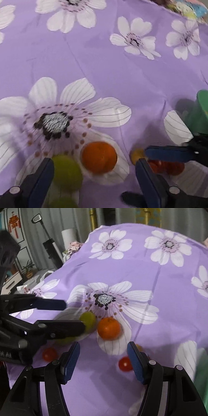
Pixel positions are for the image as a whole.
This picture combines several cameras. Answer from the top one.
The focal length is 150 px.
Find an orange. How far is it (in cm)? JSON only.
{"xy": [99, 156], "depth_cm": 17.0}
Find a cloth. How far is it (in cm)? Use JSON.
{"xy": [72, 60], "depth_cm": 33.0}
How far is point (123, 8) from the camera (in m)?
0.46
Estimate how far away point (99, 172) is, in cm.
17.3
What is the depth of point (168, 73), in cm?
44.3
